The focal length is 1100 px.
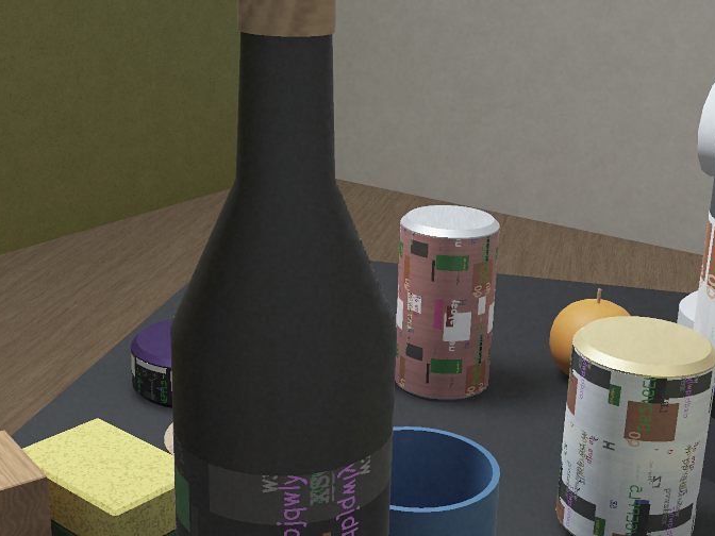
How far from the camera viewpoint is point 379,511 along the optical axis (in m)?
0.375

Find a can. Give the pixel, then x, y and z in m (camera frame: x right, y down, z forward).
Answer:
[635,428], at (0.139, 0.080, 0.544)

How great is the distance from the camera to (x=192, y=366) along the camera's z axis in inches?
13.68

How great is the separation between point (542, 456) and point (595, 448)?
0.116 metres

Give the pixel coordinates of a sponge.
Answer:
[106,483]

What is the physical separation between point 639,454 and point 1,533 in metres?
0.312

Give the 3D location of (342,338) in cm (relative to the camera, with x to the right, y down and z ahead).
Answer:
(-0.5, 2.2, 34.2)

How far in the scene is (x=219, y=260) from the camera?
346 millimetres

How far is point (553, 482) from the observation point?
0.644m

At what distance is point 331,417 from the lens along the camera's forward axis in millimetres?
345

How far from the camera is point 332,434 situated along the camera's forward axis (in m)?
0.347

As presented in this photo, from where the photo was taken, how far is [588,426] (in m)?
0.560

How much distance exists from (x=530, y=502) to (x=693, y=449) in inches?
4.20

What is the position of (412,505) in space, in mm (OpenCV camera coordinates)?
(26, 111, 513)

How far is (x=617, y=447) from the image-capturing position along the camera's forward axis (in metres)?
0.551
